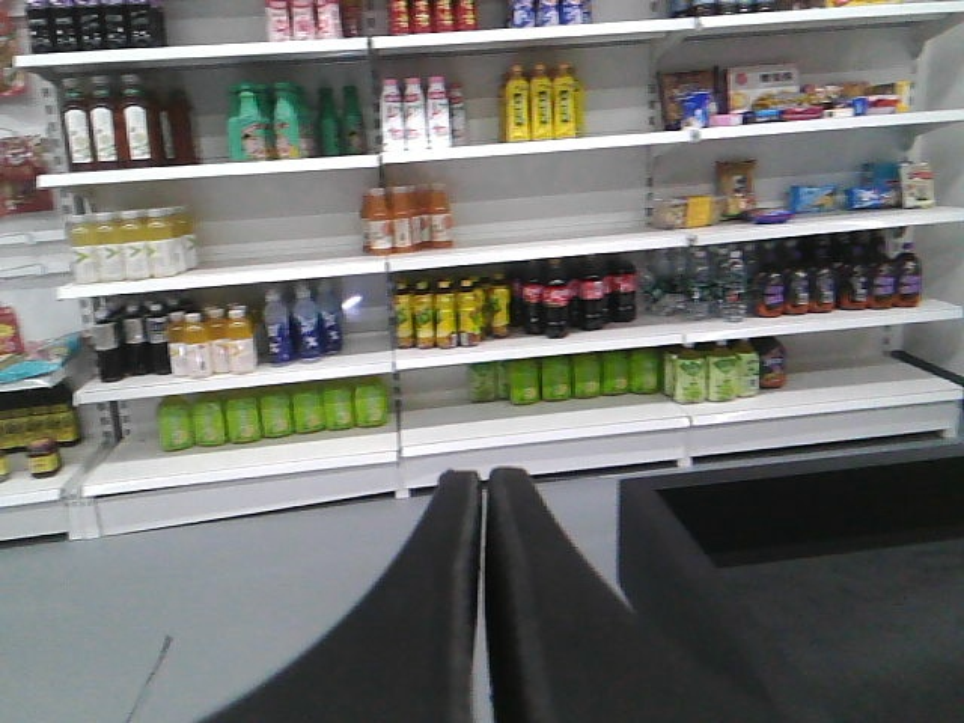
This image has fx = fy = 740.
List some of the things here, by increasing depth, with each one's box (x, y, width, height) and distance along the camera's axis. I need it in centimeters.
1. white metal shelf: [57, 255, 329, 45]; 209.3 cm
2. yellow bottle: [530, 63, 24, 77]; 212.9 cm
3. yellow bottle: [503, 65, 29, 77]; 213.1 cm
4. yellow bottle: [553, 63, 25, 76]; 214.4 cm
5. white metal shelf: [81, 420, 317, 77]; 220.8 cm
6. green bottle: [191, 396, 36, 51]; 224.1 cm
7. green bottle: [158, 396, 36, 56]; 224.2 cm
8. green bottle: [224, 392, 38, 52]; 224.4 cm
9. orange bottle: [429, 184, 24, 65]; 224.9 cm
10. green bottle: [259, 389, 35, 49]; 226.8 cm
11. white metal shelf: [74, 333, 319, 71]; 227.6 cm
12. green bottle: [291, 384, 34, 50]; 228.8 cm
13. green bottle: [322, 383, 33, 48]; 230.0 cm
14. green bottle: [354, 378, 35, 50]; 231.6 cm
15. green bottle: [508, 358, 31, 47]; 241.3 cm
16. green bottle: [541, 355, 31, 46]; 241.7 cm
17. green bottle: [571, 352, 30, 47]; 241.8 cm
18. green bottle: [630, 348, 31, 47]; 242.7 cm
19. green bottle: [601, 351, 29, 45]; 244.0 cm

